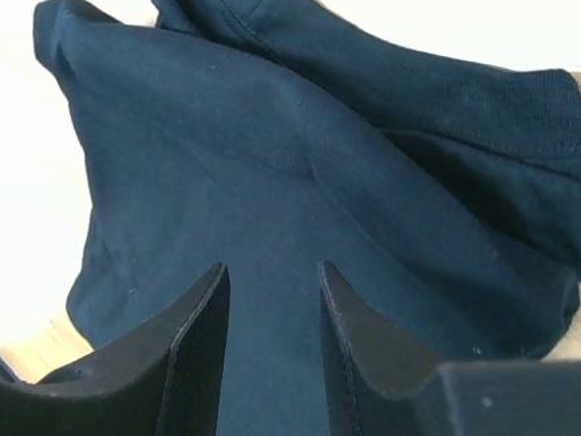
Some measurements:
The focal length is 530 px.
**Question:** How big is the depth gap between the surface at (x=147, y=250) and the surface at (x=324, y=127)?
**Answer:** ~111 mm

**Question:** The surface at (x=368, y=289) or the surface at (x=200, y=20): which one is nearer the camera?
**Answer:** The surface at (x=368, y=289)

**Question:** What is the depth value of the surface at (x=348, y=143)?
**Answer:** ~164 mm

**Question:** What's the range from the camera to the surface at (x=344, y=199)?
**Answer:** ~176 mm

